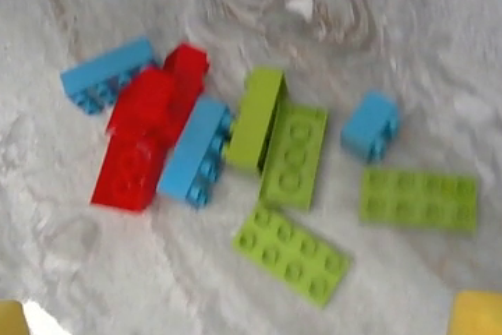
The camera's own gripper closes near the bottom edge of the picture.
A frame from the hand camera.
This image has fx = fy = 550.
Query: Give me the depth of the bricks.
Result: 32.5cm
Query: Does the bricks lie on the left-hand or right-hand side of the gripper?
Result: left
